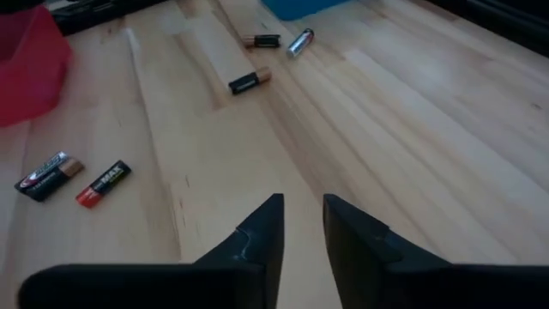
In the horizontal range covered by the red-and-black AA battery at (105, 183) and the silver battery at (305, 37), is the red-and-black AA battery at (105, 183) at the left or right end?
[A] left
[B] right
[A]
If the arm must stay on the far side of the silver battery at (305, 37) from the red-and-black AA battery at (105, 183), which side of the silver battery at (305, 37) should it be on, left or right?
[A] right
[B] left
[A]
